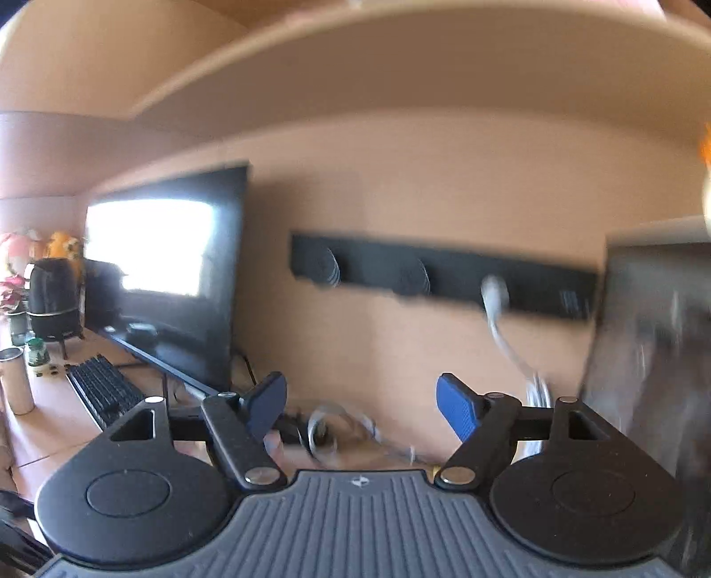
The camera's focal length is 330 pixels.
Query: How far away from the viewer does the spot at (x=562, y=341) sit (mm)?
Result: roughly 396 mm
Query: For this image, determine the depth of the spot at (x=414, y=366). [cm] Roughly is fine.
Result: roughly 51 cm
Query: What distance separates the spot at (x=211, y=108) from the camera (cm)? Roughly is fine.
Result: roughly 42 cm
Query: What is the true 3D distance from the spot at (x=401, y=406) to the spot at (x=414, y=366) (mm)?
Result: roughly 76 mm
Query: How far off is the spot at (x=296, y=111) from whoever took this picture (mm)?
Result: roughly 460 mm
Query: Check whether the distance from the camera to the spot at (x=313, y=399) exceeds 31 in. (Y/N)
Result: N
